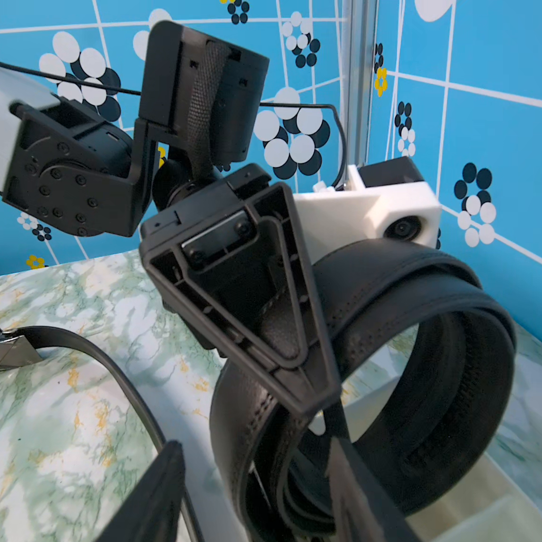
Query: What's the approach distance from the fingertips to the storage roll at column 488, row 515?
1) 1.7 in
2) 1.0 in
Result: 2) 1.0 in
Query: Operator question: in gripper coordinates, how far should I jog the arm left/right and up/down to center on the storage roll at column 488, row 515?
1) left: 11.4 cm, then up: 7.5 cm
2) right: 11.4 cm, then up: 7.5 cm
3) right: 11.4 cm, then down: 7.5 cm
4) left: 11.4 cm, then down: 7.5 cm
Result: 3) right: 11.4 cm, then down: 7.5 cm
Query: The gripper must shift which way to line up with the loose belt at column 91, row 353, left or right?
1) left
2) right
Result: 1) left
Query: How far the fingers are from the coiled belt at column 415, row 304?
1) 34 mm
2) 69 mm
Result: 2) 69 mm
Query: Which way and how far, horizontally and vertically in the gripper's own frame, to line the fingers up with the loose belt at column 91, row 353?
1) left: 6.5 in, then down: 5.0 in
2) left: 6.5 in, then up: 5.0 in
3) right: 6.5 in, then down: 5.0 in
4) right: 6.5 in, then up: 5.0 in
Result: 1) left: 6.5 in, then down: 5.0 in
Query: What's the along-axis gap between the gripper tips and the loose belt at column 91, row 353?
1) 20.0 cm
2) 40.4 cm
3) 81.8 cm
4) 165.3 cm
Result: 1) 20.0 cm
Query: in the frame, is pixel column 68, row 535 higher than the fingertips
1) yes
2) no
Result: 2) no
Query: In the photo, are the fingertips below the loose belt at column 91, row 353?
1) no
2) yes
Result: 2) yes
